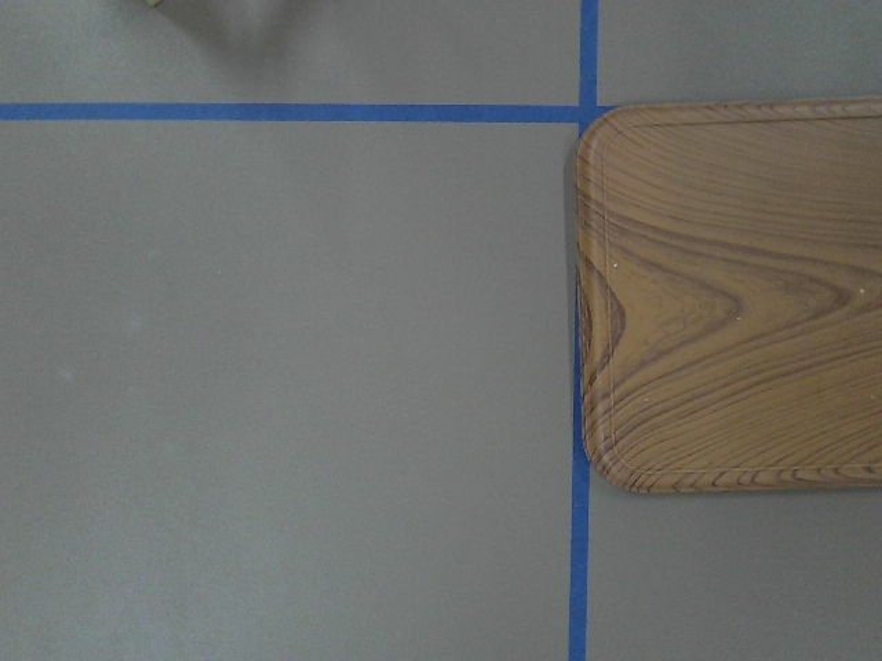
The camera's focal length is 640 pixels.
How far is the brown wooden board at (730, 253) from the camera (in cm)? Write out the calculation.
Real size ≈ 21.4 cm
Opposite edges: (728, 103), (734, 489)
Size in pixels = sqrt((734 - 728)^2 + (489 - 103)^2) = 386 px
Distance = focal length * real size / size in pixels = 640 * 21.4 / 386 = 35.5 cm
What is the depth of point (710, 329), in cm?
35.5
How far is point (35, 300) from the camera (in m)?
0.38
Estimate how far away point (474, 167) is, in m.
0.37
